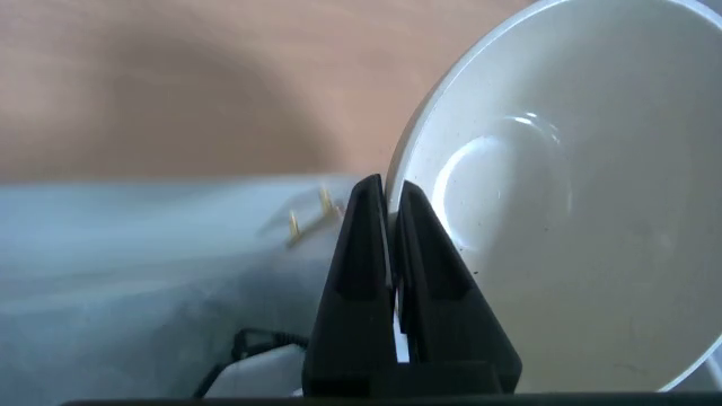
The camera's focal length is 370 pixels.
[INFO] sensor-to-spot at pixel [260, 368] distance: 68.4 cm
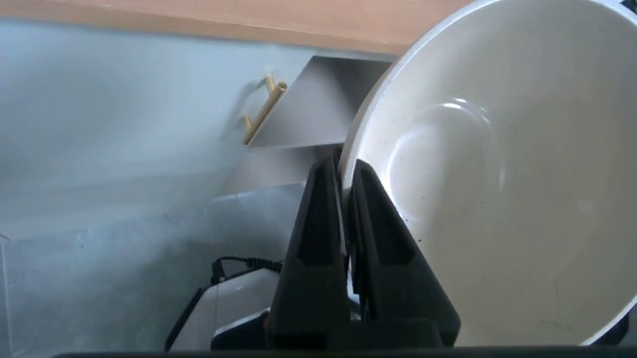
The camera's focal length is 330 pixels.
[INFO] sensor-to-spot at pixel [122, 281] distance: 78.2 cm
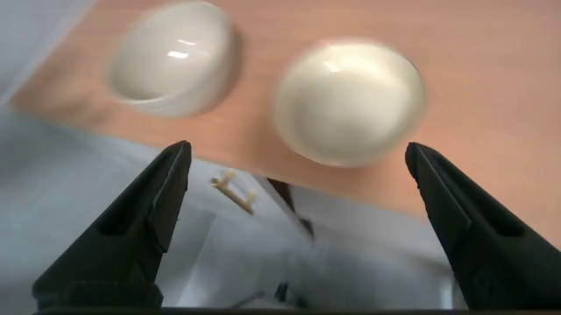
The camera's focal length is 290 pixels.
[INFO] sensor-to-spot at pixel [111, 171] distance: 71.4 cm
